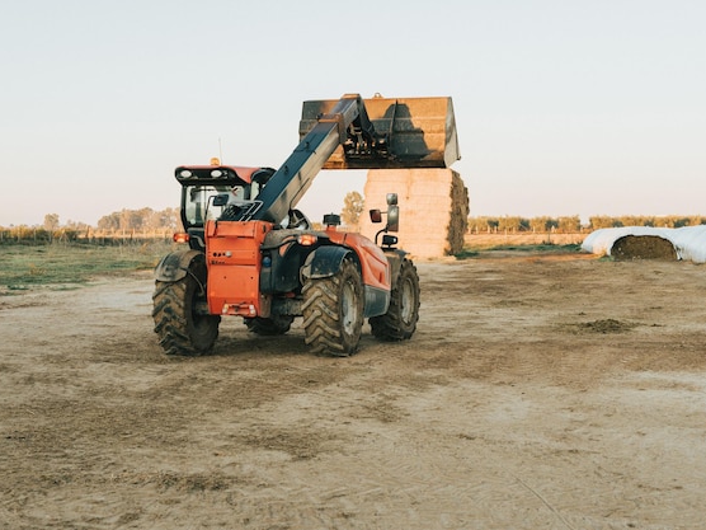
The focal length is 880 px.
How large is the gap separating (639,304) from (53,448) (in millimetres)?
13802

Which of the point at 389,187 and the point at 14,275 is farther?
the point at 389,187

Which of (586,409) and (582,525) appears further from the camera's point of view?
(586,409)

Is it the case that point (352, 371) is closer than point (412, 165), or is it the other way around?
point (352, 371)

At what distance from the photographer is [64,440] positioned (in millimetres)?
6863

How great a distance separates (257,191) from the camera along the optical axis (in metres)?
11.7

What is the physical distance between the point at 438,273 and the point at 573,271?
4.47 metres

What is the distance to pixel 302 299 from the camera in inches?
435

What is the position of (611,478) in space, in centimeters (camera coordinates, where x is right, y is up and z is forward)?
(169, -140, 570)

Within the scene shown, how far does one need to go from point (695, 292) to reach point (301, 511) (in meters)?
17.4

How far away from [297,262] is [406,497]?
5995mm

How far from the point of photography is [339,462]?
616cm

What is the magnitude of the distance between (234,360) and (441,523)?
6.41 meters

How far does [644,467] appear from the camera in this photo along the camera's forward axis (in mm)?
5965

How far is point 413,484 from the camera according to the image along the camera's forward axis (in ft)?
18.4

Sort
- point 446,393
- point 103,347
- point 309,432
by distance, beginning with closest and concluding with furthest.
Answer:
point 309,432 → point 446,393 → point 103,347

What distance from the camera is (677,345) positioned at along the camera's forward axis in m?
11.8

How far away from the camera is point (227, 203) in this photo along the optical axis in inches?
443

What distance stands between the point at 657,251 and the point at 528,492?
33.7m

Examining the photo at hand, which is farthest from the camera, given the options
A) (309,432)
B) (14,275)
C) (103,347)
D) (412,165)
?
(14,275)

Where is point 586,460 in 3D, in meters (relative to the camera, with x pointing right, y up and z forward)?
(1.64, -1.38, 6.13)

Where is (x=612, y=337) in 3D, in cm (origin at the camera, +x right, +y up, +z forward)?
(379, -106, 1270)

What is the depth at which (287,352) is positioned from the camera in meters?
11.5
